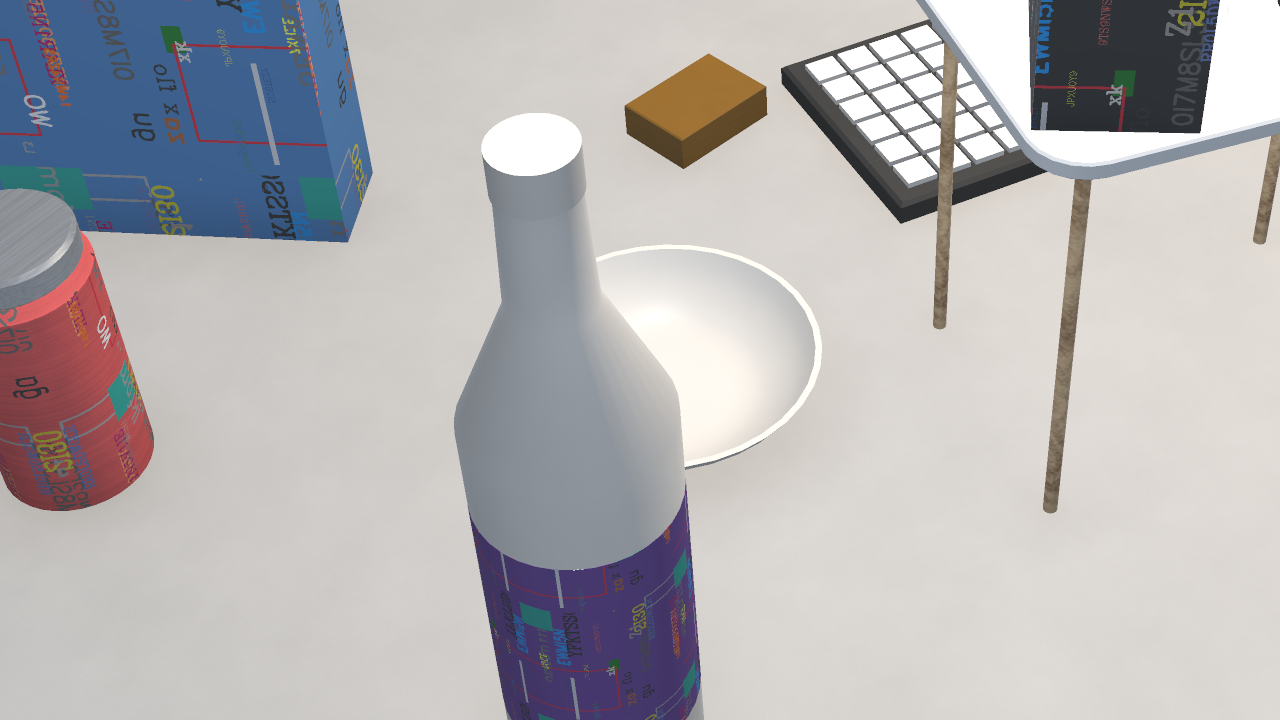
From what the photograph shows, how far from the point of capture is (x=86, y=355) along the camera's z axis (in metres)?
0.90

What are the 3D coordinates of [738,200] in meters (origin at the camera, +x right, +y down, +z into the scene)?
(0.050, -0.080, 1.074)

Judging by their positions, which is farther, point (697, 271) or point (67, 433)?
point (697, 271)

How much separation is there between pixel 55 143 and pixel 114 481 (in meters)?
0.20

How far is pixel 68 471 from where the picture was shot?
0.93 metres

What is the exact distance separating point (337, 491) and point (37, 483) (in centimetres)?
13.0

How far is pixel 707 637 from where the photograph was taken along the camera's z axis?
0.88 metres

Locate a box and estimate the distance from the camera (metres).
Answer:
(696, 110), 1.096 metres

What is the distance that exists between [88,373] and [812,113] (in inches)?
16.02

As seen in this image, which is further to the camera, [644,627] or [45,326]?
[45,326]

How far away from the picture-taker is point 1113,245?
1031 millimetres

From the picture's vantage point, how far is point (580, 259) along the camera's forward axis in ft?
2.14

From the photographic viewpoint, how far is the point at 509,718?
2.654 feet

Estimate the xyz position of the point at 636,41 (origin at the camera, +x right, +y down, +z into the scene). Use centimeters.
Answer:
(-0.2, -17.6, 117.6)

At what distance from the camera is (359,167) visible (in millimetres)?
1083

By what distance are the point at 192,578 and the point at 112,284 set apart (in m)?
0.20

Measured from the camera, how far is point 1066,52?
2.469ft

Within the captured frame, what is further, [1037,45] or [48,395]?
[48,395]
